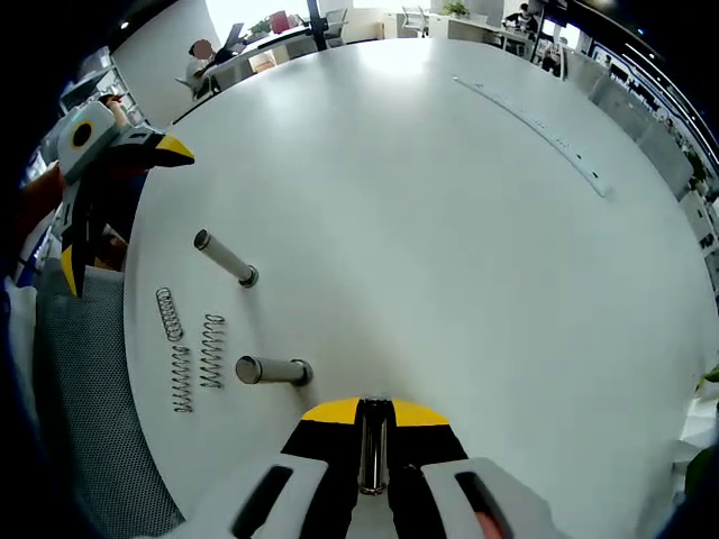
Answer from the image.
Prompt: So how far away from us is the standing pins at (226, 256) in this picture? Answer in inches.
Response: 4.9 inches

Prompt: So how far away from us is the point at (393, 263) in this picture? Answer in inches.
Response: 6.1 inches

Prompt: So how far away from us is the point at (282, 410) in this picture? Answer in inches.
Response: 5.0 inches

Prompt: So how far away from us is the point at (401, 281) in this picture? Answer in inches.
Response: 5.9 inches

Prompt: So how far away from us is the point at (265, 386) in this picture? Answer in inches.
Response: 5.2 inches

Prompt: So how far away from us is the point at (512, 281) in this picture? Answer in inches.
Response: 5.6 inches

